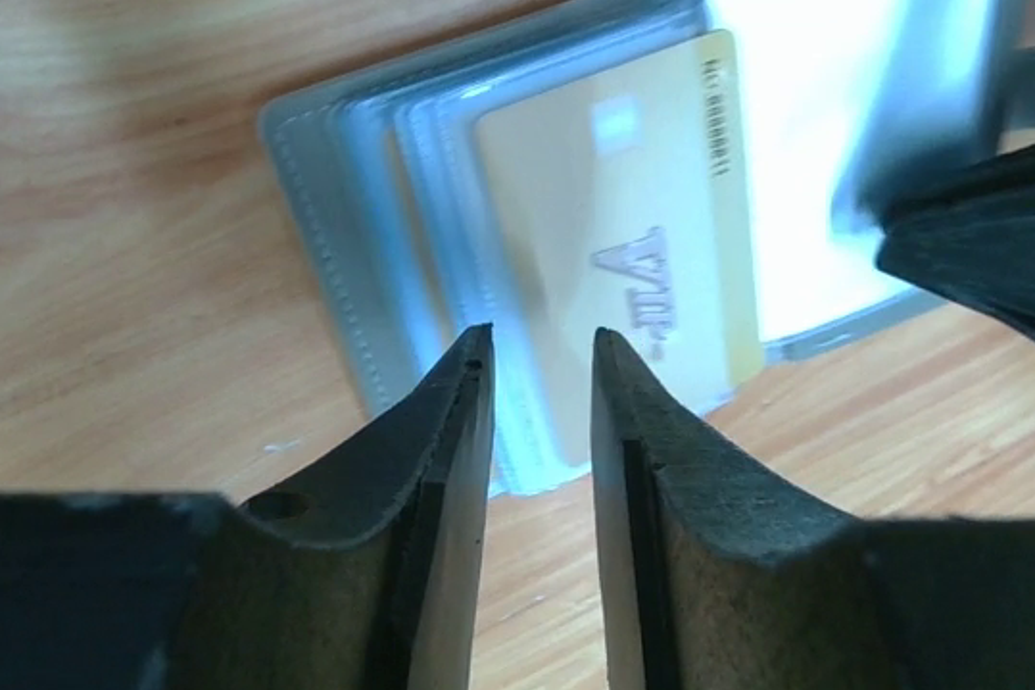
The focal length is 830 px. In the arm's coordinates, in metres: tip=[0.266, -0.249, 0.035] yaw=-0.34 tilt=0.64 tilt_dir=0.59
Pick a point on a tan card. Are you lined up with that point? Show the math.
Tan card: at (609, 152)
Going straight down, the gripper lands at: (515, 315)
Error right in the image ≈ 0.018 m
Error up in the image ≈ 0.031 m
Image right, in the arm's axes = (cos(yaw), sin(yaw)) = (cos(-0.34), sin(-0.34)) = (0.943, -0.333)
Image up, in the arm's axes = (-sin(yaw), cos(yaw)) = (0.333, 0.943)
Move = error right × image right + error up × image up = 0.018 × (0.943, -0.333) + 0.031 × (0.333, 0.943) = (0.027, 0.023) m
Goal = tip + move = (0.266, -0.249) + (0.027, 0.023) = (0.293, -0.226) m
Distance to move = √(0.027² + 0.023²) = 0.035 m
Lined up (within 0.02 m)? 0.035 ≥ 0.02, so no
